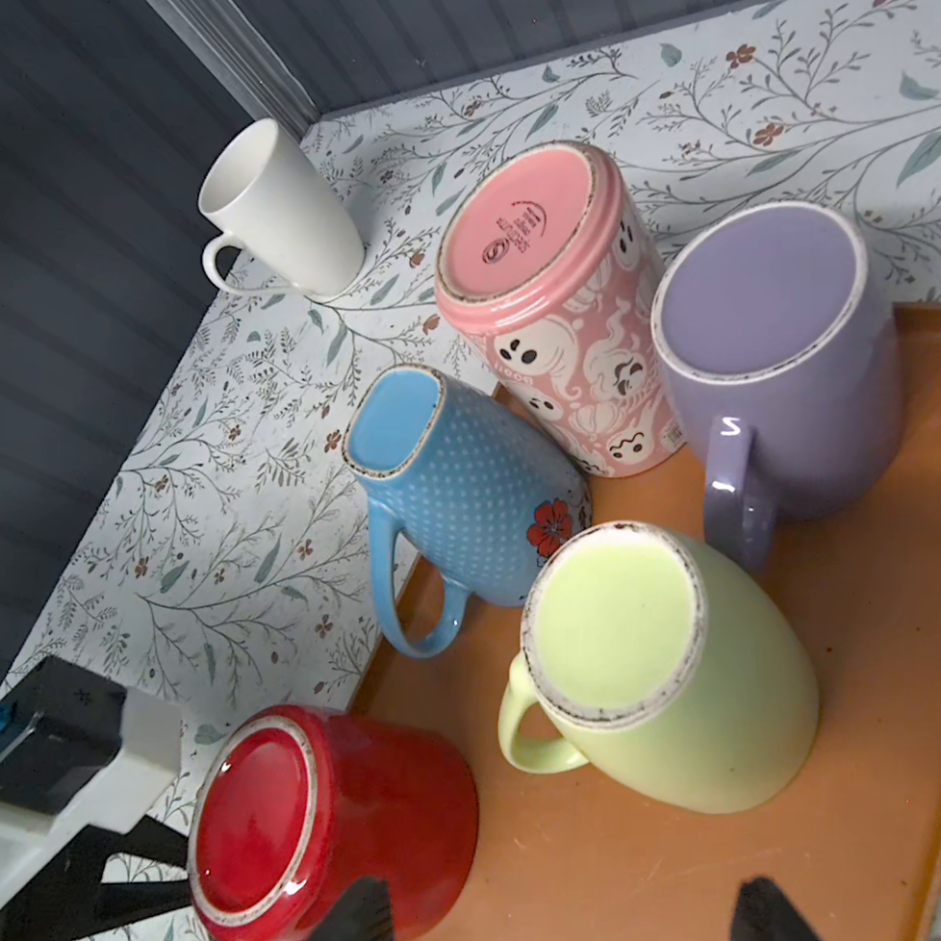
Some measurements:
<question>The purple mug at <772, 310>: how wide? Round it.</question>
<answer>The breadth of the purple mug at <772, 310> is about 3 inches.</answer>
<question>The pale yellow-green mug at <663, 667> vs the purple mug at <772, 310>, which is nearer the lens?</question>
<answer>Comparing how far the pale yellow-green mug at <663, 667> and the purple mug at <772, 310> are from the camera, the nearer is the pale yellow-green mug.</answer>
